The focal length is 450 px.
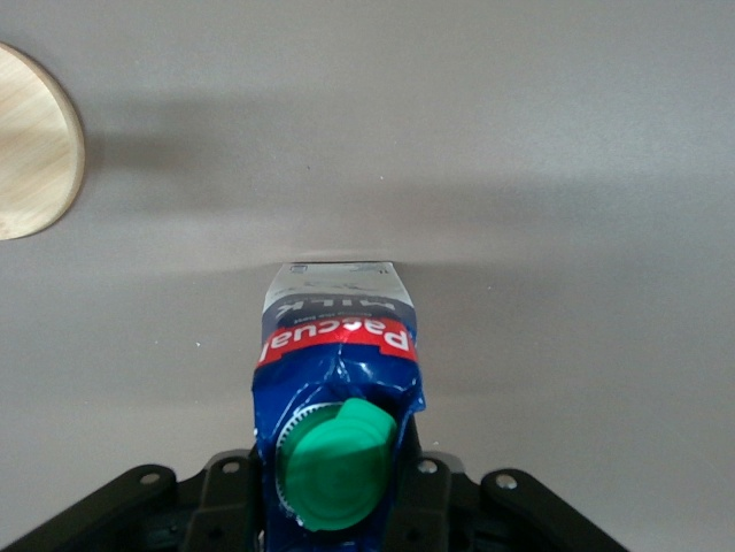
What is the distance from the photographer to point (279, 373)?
12.5 cm

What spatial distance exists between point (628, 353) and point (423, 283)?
0.170 m

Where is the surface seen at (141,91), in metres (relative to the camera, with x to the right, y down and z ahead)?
(-0.148, -0.122, 0.284)

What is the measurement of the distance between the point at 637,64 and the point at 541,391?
0.239 metres

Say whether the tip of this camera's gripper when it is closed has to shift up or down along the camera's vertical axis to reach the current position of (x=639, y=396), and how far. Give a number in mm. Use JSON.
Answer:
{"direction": "down", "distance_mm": 28}

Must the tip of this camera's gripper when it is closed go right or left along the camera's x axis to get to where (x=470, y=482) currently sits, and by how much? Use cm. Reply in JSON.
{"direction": "right", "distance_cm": 3.7}

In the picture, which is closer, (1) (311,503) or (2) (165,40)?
(1) (311,503)

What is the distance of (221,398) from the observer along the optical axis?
33.2cm

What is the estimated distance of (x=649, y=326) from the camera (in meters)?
0.335

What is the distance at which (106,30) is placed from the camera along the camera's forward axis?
275 millimetres

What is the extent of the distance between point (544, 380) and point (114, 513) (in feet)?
1.018

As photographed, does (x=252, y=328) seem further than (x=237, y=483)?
Yes

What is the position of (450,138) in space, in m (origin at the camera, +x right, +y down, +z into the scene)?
(0.054, -0.096, 0.299)

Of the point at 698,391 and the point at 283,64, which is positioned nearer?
the point at 283,64

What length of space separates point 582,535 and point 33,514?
0.421 metres

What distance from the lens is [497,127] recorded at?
29.9 centimetres

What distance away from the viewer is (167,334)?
32.0 cm

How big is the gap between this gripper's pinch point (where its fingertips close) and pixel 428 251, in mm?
180

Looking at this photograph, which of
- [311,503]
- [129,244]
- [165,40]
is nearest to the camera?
[311,503]

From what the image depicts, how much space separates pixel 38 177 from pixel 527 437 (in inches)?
15.51

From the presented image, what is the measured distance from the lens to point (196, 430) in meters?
0.337

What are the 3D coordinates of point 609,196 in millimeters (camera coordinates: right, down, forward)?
(168, -60, 313)

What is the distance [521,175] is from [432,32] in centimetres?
11.0

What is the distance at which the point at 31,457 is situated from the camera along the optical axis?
0.336 meters

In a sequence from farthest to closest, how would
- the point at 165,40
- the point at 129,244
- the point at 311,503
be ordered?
the point at 129,244 → the point at 165,40 → the point at 311,503

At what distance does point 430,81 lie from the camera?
29.1 cm

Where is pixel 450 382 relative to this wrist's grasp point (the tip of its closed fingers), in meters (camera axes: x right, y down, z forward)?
(0.071, 0.015, 0.173)
